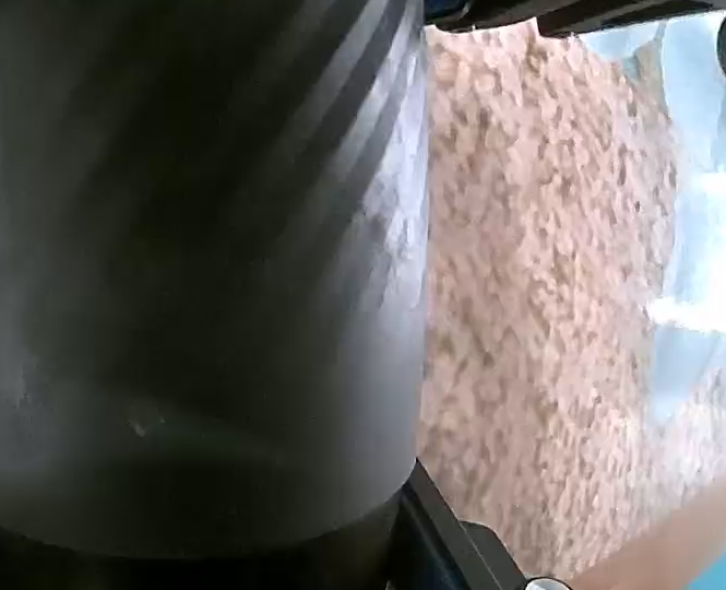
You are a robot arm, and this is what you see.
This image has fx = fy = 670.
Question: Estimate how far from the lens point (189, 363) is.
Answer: about 6.9cm

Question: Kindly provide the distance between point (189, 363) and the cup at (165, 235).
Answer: about 1.4cm

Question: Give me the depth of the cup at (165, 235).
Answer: about 6.6cm

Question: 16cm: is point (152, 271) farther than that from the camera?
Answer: no

